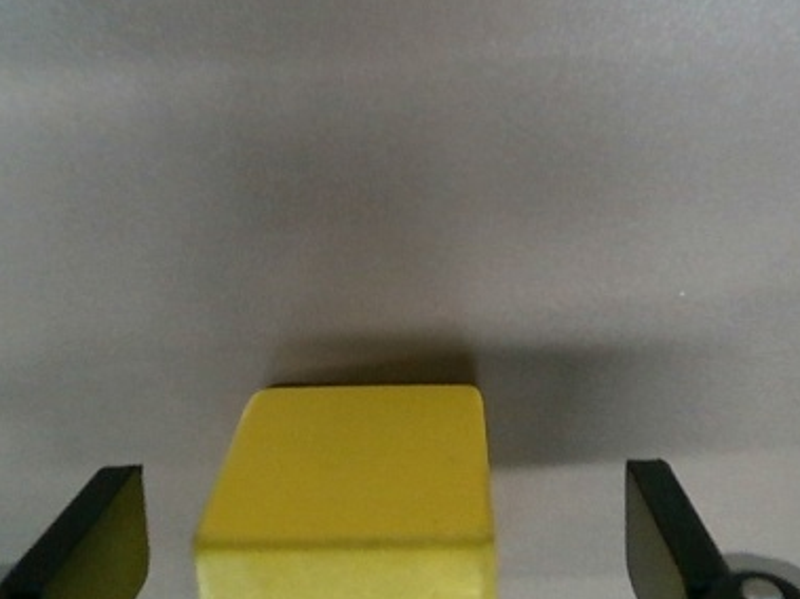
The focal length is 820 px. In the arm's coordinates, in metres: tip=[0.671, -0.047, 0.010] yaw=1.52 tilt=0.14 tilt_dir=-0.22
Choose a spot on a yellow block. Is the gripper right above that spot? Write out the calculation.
Yellow block: at (351, 536)
Where the gripper would land: (386, 477)
Gap right in the image: about -0.004 m
Gap up in the image: about 0.011 m (as if seen from straight overhead; perspective puts the point's pixel below the landing spot)
Image right, in the arm's axes = (cos(yaw), sin(yaw)) = (cos(1.52), sin(1.52)) = (0.051, 0.999)
Image up, in the arm's axes = (-sin(yaw), cos(yaw)) = (-0.999, 0.051)
Move = gap right * image right + gap up * image up = -0.004 * (0.051, 0.999) + 0.011 * (-0.999, 0.051) = (-0.011, -0.003) m
New position = tip + move = (0.671, -0.047) + (-0.011, -0.003) = (0.660, -0.050) m
Distance to move = sqrt((-0.011)^2 + (-0.003)^2) = 0.011 m
Lined up (within 0.02 m)? 0.011 < 0.02, so yes
